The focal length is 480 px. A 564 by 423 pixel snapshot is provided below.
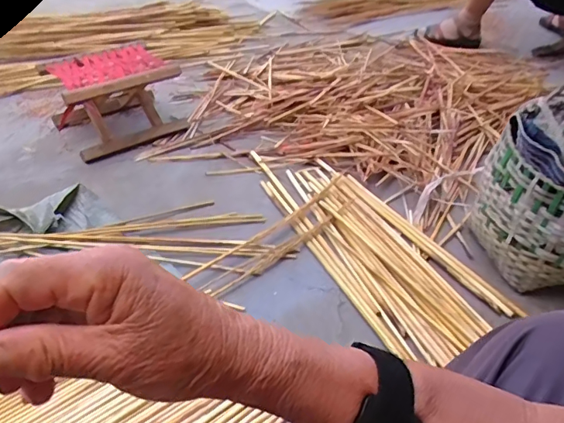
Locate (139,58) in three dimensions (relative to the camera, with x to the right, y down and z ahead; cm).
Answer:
(-36.3, -39.1, 122.1)

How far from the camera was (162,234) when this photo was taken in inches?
37.03

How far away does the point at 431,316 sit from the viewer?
31.48 inches

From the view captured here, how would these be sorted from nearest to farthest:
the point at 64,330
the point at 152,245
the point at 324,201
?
1. the point at 64,330
2. the point at 152,245
3. the point at 324,201

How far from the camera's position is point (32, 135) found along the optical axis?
1.254m

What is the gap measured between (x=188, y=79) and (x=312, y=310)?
3.164 feet

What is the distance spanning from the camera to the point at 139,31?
172.7 cm

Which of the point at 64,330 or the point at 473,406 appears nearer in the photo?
the point at 64,330

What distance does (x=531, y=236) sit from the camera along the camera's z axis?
2.598ft

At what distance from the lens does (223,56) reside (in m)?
1.708

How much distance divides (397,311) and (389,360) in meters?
0.583

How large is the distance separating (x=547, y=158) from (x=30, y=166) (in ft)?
3.536

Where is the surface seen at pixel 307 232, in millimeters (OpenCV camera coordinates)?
(53, 43, 972)

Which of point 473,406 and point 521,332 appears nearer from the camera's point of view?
point 473,406

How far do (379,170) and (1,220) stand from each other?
2.596 feet

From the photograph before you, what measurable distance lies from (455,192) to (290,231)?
1.322 ft

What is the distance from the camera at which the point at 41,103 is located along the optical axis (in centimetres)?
139.2

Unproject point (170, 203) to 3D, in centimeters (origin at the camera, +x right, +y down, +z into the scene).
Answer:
(-24.9, -1.8, 107.1)

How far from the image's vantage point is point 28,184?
1.074 metres

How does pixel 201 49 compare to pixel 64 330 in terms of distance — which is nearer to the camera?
pixel 64 330

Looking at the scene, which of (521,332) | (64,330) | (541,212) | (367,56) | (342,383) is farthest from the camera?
(367,56)

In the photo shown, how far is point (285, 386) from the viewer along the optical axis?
0.221 m

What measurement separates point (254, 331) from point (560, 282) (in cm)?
81.2
